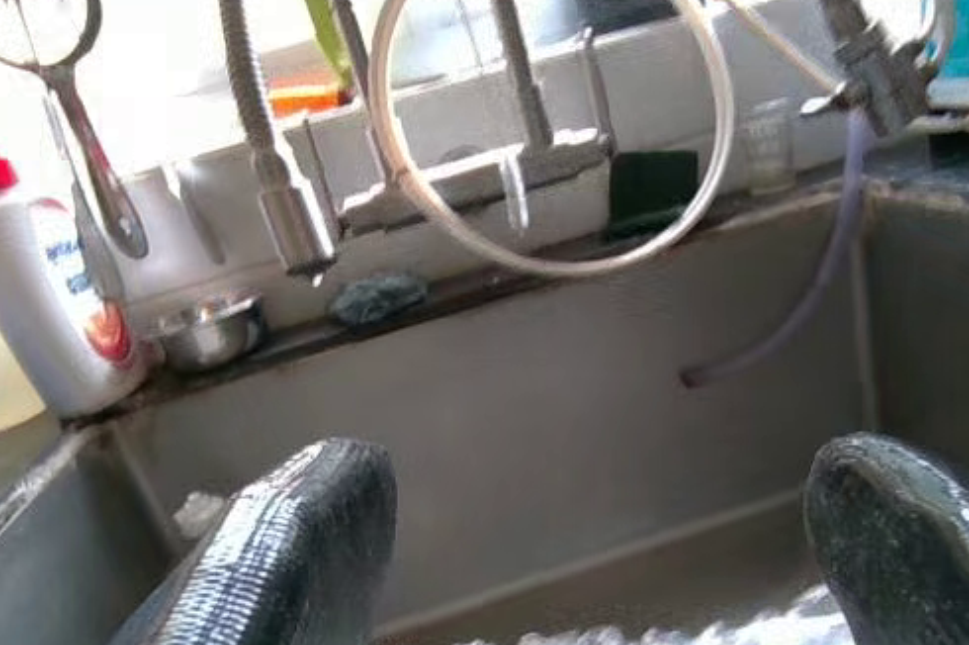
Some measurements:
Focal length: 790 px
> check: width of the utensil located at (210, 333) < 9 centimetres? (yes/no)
Yes
